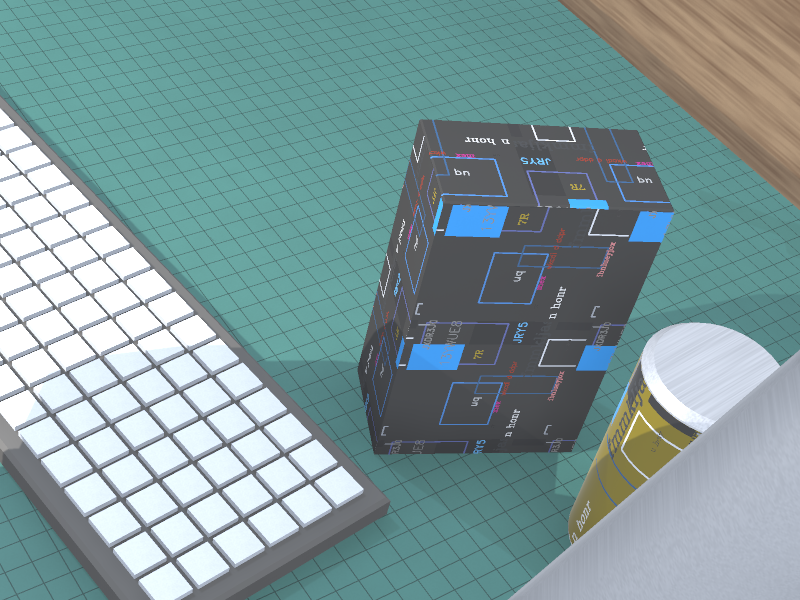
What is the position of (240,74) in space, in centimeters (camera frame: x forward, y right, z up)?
(87.2, -10.0, 14.2)

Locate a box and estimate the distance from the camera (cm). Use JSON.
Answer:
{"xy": [507, 285], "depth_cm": 60.1}

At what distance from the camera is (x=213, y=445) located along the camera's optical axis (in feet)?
2.08

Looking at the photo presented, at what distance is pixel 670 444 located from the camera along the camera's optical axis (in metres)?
0.57

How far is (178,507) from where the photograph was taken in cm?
61.0

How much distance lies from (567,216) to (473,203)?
0.139ft

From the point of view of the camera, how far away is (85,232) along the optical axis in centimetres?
72.0

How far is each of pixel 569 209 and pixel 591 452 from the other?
6.72 inches

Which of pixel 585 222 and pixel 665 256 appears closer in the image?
pixel 585 222

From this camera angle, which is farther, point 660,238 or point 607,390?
point 607,390

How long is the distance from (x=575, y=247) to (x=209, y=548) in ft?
0.67

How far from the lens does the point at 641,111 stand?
92.9cm

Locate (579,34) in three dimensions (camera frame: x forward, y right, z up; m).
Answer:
(0.984, 0.127, 0.189)

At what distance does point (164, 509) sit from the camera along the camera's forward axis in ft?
1.98

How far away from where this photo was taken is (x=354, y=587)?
2.015ft

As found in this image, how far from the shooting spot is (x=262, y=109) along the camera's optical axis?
2.791ft

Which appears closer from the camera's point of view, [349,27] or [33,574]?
[33,574]

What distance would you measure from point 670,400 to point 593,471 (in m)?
0.08
